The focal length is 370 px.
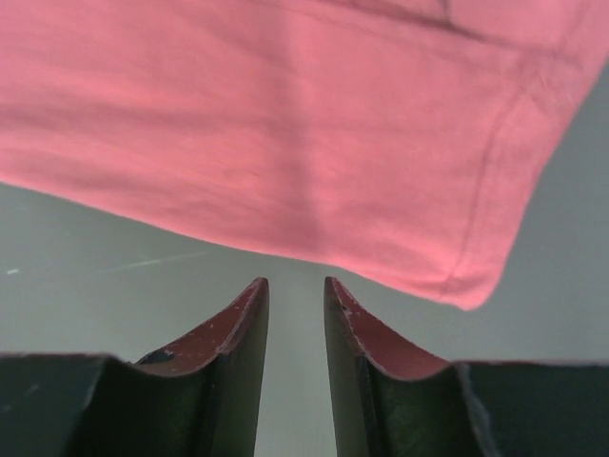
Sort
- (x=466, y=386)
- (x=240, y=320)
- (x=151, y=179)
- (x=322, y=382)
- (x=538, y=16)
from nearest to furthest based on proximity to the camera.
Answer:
(x=466, y=386), (x=240, y=320), (x=538, y=16), (x=151, y=179), (x=322, y=382)

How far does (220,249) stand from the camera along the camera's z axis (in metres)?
0.210

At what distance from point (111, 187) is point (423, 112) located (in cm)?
16.2

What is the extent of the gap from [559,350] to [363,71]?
0.670ft

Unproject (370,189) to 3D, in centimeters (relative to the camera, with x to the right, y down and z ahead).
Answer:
(3.3, -2.1, 18.6)

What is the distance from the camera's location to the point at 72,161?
7.54 inches

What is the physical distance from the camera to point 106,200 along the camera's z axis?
199 millimetres

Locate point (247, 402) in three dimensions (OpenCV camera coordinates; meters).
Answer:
(-0.014, 0.041, 0.089)

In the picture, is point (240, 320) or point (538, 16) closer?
point (240, 320)

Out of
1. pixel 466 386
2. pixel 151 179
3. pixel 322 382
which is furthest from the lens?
pixel 322 382

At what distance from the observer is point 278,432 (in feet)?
0.869

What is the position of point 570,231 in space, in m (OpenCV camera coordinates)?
(0.142, 0.000, 0.197)

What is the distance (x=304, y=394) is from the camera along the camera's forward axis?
0.818 feet

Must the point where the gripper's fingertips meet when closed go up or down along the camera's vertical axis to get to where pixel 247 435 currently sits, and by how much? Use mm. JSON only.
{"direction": "down", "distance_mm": 30}

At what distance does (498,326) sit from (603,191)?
3.60 inches

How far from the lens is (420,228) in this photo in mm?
194

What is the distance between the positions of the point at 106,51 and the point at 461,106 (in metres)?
0.164

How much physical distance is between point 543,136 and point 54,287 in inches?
11.14

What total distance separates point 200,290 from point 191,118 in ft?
0.325

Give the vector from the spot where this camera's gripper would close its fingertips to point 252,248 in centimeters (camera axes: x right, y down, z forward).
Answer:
(-2.5, -1.1, 5.7)

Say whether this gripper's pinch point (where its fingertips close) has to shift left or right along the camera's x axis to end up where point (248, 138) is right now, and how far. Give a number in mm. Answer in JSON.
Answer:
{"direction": "left", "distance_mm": 23}

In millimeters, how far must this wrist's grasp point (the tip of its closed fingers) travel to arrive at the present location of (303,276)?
65

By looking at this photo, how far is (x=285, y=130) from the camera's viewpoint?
0.586 ft

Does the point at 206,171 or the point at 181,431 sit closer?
the point at 181,431

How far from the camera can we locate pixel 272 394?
0.250 meters

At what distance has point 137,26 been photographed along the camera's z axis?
16.3cm

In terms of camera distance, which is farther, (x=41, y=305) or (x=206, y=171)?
(x=41, y=305)
